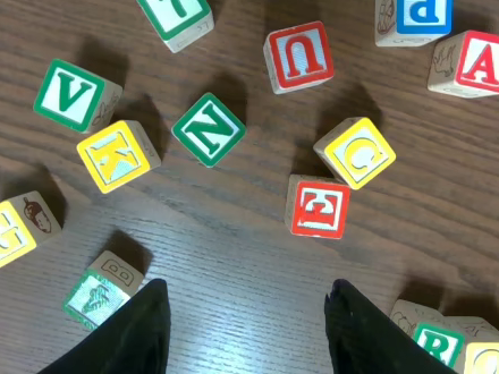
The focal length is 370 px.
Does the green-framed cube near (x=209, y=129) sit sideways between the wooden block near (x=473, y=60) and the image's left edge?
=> yes
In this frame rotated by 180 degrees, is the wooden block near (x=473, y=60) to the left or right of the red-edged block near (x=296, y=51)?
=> left
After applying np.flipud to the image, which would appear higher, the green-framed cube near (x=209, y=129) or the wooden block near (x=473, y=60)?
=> the green-framed cube
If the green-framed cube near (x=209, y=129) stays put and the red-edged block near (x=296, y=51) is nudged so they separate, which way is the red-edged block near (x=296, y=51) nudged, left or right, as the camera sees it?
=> right
